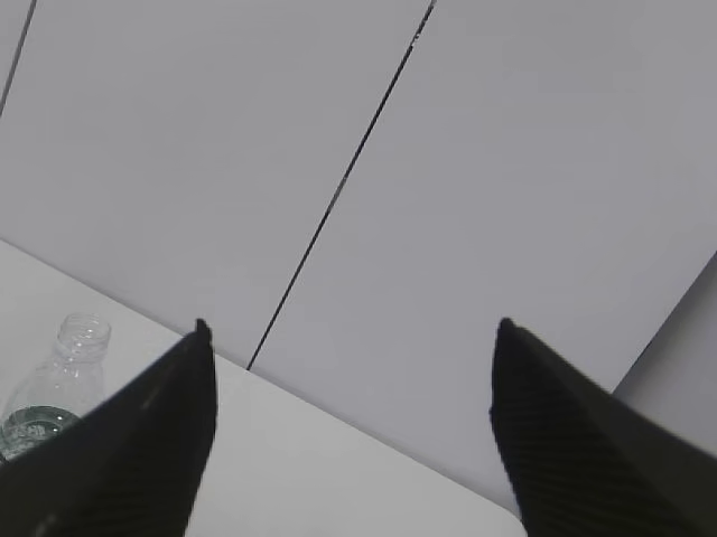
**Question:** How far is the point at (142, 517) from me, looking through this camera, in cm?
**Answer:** 8.1cm

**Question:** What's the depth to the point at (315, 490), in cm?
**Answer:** 56.4cm

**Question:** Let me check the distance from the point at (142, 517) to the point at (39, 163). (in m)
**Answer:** 0.687m

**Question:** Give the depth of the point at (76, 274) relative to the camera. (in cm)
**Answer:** 69.5cm

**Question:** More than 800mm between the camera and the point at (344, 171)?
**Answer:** no

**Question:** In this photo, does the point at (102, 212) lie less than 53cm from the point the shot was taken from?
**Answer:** no

